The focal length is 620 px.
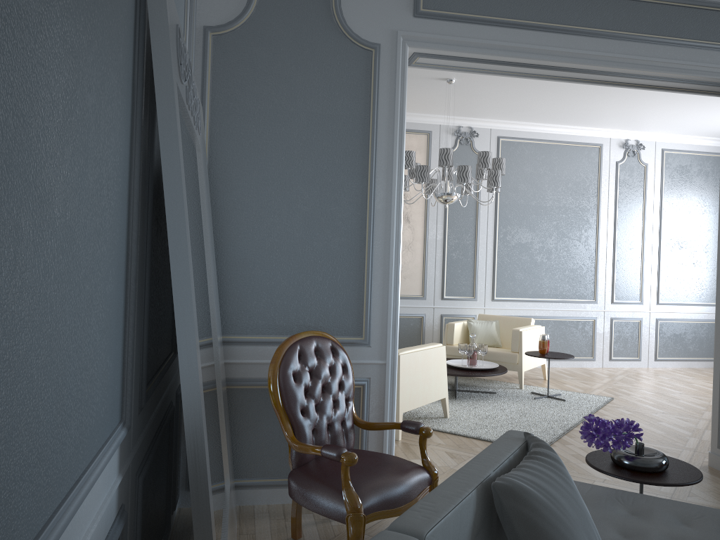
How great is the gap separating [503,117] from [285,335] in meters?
4.70

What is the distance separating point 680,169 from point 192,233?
23.3 ft

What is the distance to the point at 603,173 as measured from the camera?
284 inches

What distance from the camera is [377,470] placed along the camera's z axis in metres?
2.45

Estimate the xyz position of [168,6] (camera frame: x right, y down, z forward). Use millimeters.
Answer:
(-439, -578, 1428)

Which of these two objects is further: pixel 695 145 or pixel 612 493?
pixel 695 145

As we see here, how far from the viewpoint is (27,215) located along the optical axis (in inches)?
28.2

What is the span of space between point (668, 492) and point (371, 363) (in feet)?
5.63

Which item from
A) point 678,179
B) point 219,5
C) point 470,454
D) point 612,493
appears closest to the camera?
point 612,493

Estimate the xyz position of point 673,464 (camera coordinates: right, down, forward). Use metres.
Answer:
(1.22, 0.80, 2.43)

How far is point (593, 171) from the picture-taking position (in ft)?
23.6

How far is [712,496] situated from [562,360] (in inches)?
155

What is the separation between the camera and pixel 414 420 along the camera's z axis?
4488 mm

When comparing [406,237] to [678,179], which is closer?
[406,237]

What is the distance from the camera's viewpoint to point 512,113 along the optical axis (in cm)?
656

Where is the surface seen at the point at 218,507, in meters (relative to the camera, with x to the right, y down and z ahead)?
(-0.43, 0.76, 1.91)

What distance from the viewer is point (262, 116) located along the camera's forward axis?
2.88 meters

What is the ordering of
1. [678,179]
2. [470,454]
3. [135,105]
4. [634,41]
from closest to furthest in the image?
[135,105] < [634,41] < [470,454] < [678,179]

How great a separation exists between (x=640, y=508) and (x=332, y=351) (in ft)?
4.39

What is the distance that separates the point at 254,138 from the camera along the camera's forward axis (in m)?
2.87

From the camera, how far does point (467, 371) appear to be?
17.3 feet

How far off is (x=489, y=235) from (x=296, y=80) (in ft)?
14.6

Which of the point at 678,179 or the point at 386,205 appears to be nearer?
the point at 386,205
